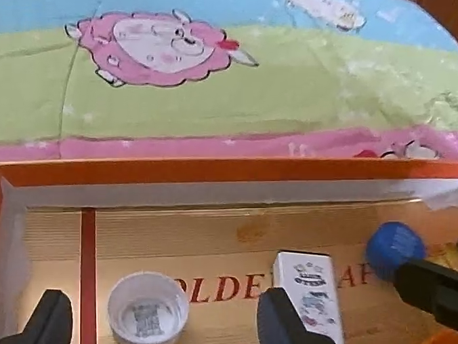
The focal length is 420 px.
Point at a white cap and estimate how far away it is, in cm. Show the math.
Pixel: (148, 316)
Edge pixels: (106, 307), (188, 318)
Size in pixels = √((188 − 106)² + (318 − 307)²) = 83 px
True size ≈ 3.0 cm
Depth = focal length × true size / size in pixels = 420 × 3.0 / 83 = 15.2 cm
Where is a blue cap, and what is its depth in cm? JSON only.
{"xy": [393, 243], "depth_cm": 17.3}
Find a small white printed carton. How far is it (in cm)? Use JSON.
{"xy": [309, 292], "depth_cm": 15.4}
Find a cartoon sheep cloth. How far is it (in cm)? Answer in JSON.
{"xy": [171, 54], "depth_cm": 28.0}
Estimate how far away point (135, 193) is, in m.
0.18
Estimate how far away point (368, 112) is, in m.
0.26
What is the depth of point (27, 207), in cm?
17.8
